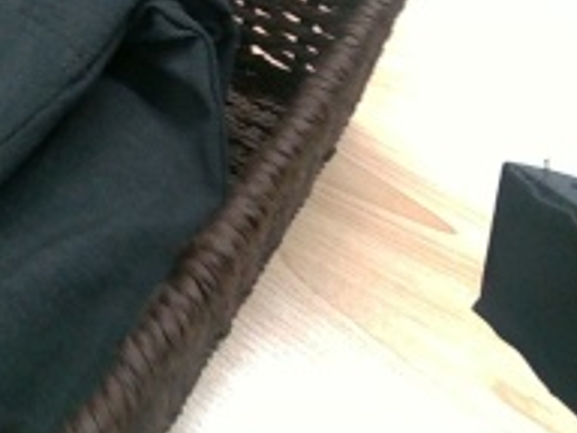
Between the point at (109, 121) and the point at (374, 148), the one that lies farther from the camera is the point at (374, 148).
For the point at (22, 124) versus the point at (217, 133), closer to the camera is the point at (22, 124).
The Euclidean distance from the point at (374, 148) to the point at (22, 124) measures 6.5 in.
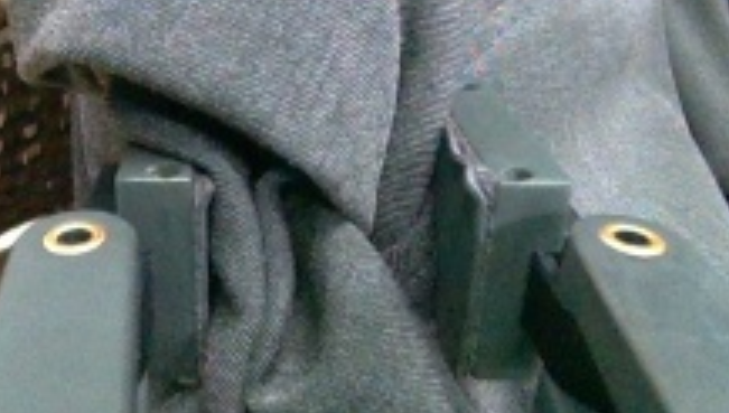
Between the point at (713, 357) and the point at (391, 223), the one that lies farther from the camera is the point at (391, 223).
The Euclidean distance from the point at (727, 287) to the point at (586, 250) measures 0.5 in.
